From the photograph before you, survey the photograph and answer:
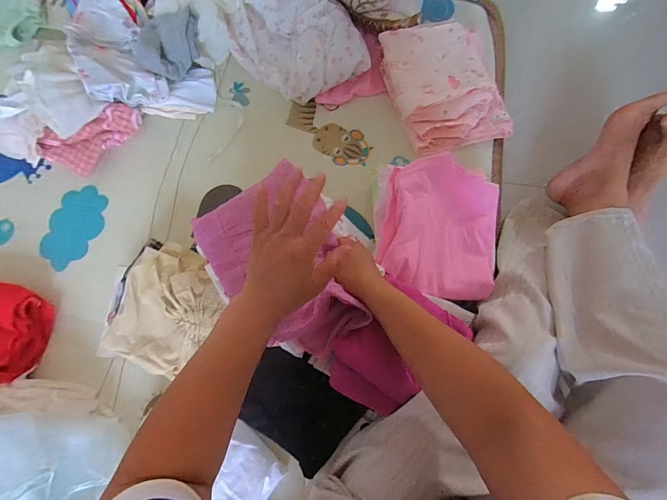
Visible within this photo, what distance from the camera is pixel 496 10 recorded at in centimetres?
69.5

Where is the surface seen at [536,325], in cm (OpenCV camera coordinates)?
(27.3, 10.1, 44.0)

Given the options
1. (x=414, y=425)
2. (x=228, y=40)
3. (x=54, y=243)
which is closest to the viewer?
(x=414, y=425)

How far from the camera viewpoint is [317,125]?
25.47 inches

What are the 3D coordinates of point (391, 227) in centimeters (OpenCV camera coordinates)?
(9.0, -3.4, 50.9)

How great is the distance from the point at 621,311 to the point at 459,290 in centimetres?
19.2

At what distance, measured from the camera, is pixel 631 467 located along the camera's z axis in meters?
0.35

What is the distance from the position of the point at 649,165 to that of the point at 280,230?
58.6 centimetres

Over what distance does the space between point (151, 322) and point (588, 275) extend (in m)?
0.64

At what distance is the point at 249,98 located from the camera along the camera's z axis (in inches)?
26.26

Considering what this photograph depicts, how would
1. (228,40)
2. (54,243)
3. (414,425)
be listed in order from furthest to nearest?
(228,40), (54,243), (414,425)

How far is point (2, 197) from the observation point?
2.029ft

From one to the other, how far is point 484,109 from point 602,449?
0.54 m

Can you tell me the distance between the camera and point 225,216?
0.43 meters

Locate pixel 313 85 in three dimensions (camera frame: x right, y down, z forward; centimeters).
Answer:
(-3.9, -32.0, 63.6)

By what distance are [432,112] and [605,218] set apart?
32.0cm

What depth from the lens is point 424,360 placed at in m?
0.36

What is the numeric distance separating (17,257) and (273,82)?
59.0 cm

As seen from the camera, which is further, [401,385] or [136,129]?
[136,129]

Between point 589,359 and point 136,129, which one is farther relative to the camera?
point 136,129

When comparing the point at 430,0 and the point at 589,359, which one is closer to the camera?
the point at 589,359

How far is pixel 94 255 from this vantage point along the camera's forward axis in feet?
1.96

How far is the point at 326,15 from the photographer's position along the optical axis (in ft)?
2.04
